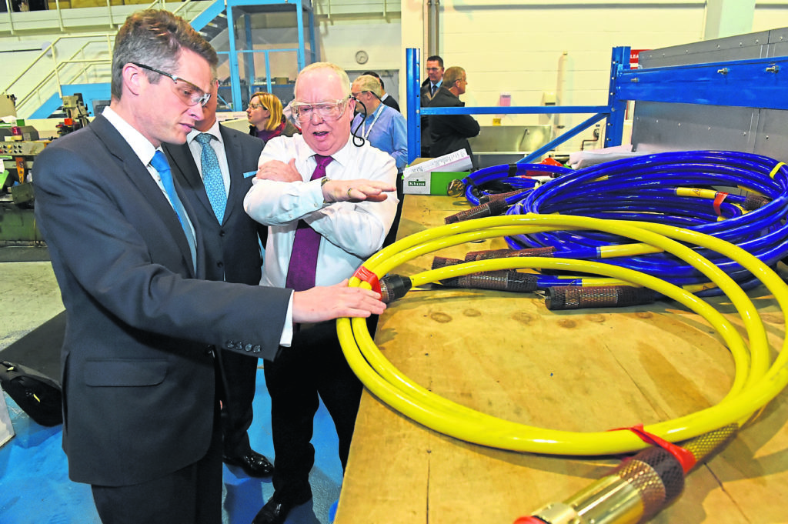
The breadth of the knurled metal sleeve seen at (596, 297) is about 1.7 in.
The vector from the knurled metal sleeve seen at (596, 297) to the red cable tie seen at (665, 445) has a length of 20.1 in.
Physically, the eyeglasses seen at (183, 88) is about 6.5 in in length.
